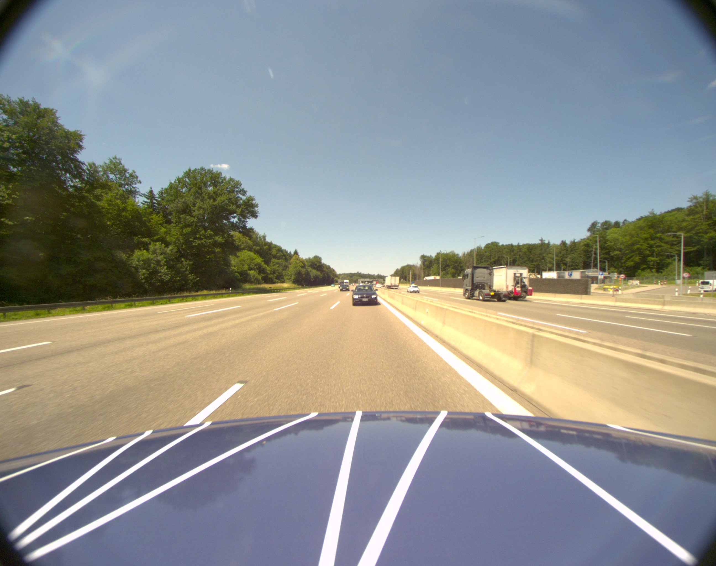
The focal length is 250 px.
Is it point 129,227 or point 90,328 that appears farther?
point 129,227

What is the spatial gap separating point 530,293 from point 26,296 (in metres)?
47.4

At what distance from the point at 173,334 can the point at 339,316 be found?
669 cm

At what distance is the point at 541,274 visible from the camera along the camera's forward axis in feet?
87.1

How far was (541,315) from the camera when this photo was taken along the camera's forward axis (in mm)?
15050

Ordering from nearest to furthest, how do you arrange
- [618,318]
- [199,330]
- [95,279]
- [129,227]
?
[199,330]
[618,318]
[95,279]
[129,227]

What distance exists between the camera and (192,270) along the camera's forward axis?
45862 millimetres

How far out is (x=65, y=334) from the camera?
384 inches

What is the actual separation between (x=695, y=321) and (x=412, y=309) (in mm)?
16903

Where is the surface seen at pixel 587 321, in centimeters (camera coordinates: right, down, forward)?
(1183, 183, 1301)

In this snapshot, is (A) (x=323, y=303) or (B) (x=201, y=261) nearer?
(A) (x=323, y=303)

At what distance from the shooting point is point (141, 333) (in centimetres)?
937

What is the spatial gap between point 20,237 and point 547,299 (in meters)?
56.3

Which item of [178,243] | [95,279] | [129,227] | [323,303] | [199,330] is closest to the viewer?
[199,330]

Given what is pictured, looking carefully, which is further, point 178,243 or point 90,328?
point 178,243

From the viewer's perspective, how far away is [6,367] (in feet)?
18.5

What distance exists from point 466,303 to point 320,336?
2016 centimetres

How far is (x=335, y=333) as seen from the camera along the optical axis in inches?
331

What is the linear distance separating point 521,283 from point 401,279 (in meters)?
46.9

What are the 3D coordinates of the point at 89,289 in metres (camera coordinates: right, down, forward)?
(-30.24, 0.45, 28.21)

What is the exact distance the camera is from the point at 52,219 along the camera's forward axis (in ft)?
85.7

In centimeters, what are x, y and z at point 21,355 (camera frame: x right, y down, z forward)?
(-901, 185, 670)

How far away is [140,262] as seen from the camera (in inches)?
1399
